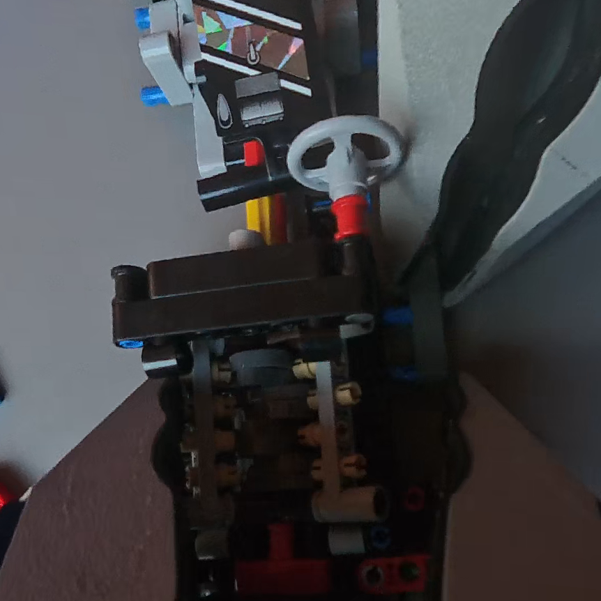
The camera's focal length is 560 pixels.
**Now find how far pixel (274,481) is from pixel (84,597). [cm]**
around 5.6 centimetres

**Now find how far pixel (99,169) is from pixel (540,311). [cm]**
around 13.8 centimetres

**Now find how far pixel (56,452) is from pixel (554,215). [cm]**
around 14.7 centimetres

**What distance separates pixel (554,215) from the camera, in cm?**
around 12.9 centimetres

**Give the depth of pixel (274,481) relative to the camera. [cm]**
around 11.9 centimetres

